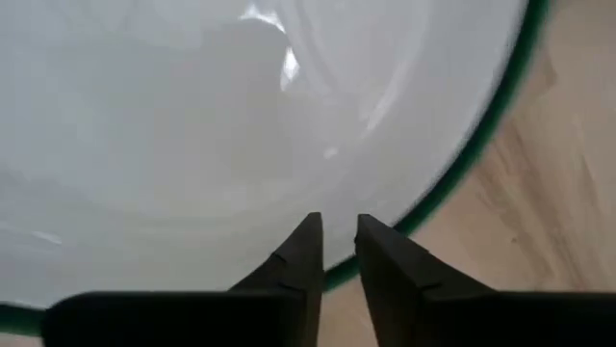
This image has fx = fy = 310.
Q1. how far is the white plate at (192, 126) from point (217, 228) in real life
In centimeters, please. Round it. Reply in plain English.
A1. They're about 5 centimeters apart.

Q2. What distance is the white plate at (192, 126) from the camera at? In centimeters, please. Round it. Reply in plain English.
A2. I'd estimate 13 centimeters.

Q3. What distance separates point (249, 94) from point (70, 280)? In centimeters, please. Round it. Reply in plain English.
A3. The distance is about 12 centimeters.

